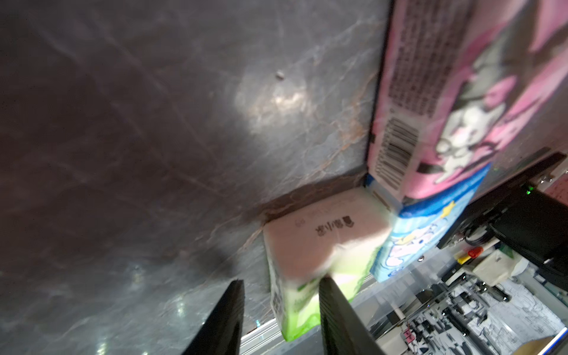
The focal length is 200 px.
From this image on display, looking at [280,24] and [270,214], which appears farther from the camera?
[270,214]

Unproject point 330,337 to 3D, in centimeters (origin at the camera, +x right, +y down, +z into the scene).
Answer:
(2.0, 6.1, 8.0)

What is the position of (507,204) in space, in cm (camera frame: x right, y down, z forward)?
(27.1, 3.1, 23.8)

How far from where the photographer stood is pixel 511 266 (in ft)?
1.664

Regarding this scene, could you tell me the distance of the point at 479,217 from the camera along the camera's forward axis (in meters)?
0.249

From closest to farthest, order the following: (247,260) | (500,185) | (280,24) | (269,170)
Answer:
(280,24) → (269,170) → (247,260) → (500,185)

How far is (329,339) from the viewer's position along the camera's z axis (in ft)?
0.265

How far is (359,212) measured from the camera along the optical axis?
3.57 inches

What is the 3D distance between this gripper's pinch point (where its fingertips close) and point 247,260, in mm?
21

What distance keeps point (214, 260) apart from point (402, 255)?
0.099 meters

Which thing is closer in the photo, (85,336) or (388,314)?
(85,336)

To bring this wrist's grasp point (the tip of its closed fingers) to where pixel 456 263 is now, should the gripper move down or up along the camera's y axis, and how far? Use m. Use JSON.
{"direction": "down", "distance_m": 0.183}

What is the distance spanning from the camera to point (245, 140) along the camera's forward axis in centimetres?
5.9

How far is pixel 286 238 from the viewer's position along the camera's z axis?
0.266 ft

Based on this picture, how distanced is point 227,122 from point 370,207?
0.073m

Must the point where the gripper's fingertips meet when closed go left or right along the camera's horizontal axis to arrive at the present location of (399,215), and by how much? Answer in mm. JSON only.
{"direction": "right", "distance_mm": 50}

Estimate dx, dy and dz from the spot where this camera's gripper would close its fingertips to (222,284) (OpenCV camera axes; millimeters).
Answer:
(-30, 1, 7)

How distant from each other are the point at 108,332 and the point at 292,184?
0.099 meters

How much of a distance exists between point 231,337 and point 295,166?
0.063 m

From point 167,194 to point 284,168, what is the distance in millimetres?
38

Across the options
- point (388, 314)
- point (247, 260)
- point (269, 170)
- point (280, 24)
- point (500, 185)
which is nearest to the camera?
point (280, 24)

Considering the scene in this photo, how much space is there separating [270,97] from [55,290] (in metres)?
0.086

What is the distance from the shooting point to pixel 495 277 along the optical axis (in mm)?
528

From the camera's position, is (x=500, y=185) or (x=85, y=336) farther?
(x=500, y=185)

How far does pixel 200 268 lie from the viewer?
86 millimetres

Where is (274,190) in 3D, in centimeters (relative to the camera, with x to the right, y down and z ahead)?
(-0.3, 0.5, 7.8)

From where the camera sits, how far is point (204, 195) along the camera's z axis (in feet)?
0.213
